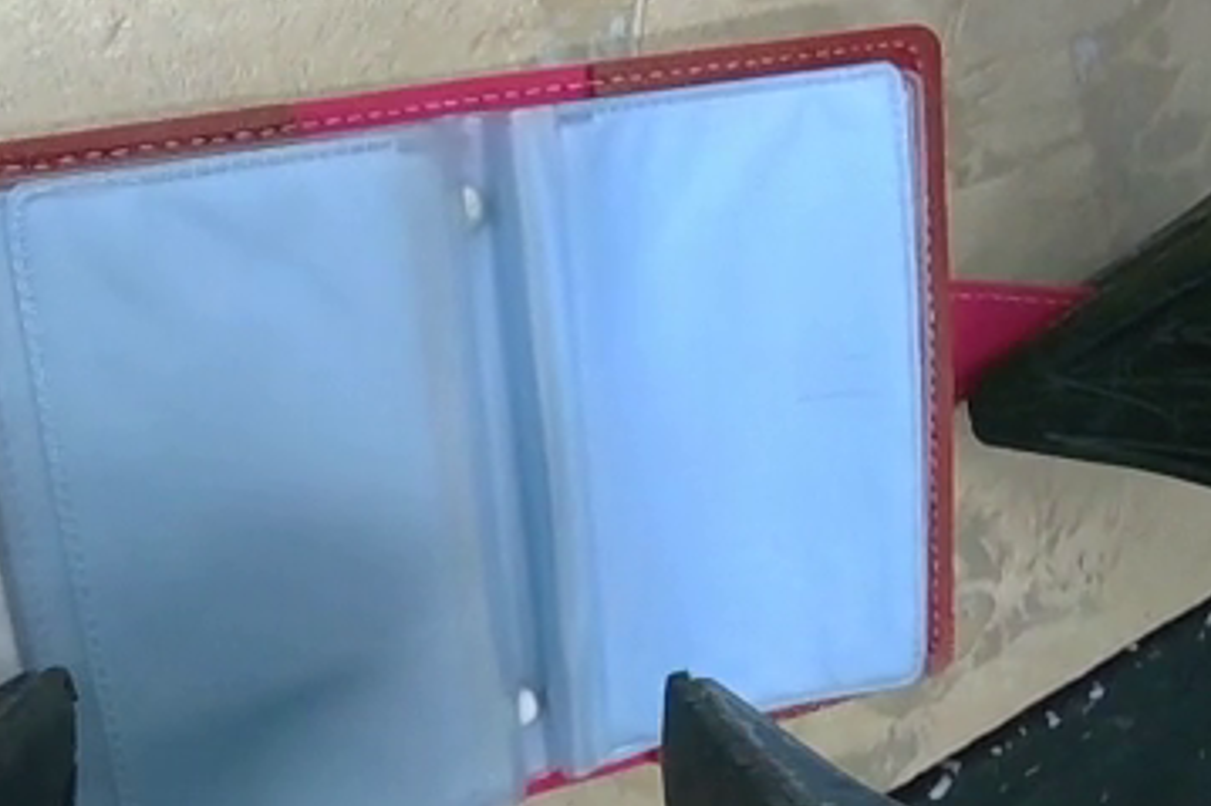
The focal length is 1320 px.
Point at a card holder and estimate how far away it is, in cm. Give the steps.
Position in the image: (409, 440)
Edge pixels: (416, 123), (540, 772)
Size in pixels = sqrt((540 - 416)^2 + (772 - 123)^2) = 661 px
Actual size: about 9.1 cm
Distance = focal length * actual size / size in pixels = 1320 * 9.1 / 661 = 18.2 cm
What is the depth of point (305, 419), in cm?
16.0
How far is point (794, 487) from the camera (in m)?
0.20
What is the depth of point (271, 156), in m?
0.15
